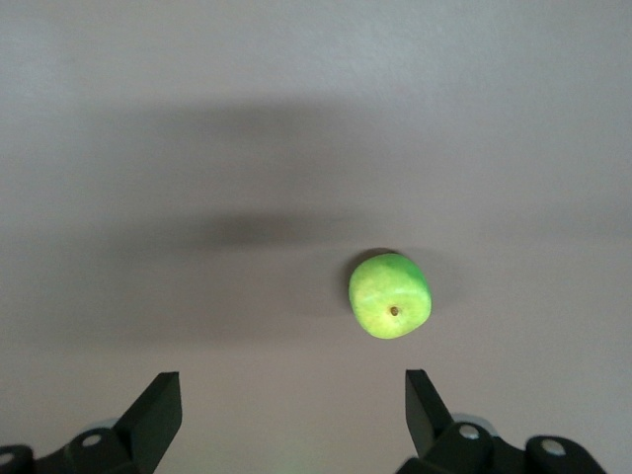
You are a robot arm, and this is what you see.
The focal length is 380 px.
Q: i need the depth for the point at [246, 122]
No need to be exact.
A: 36cm
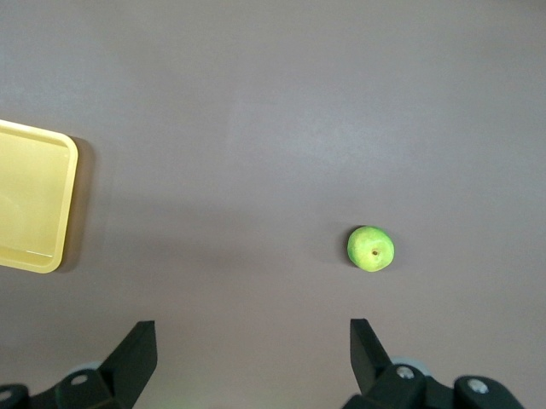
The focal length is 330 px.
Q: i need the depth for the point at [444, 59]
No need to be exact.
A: 60cm
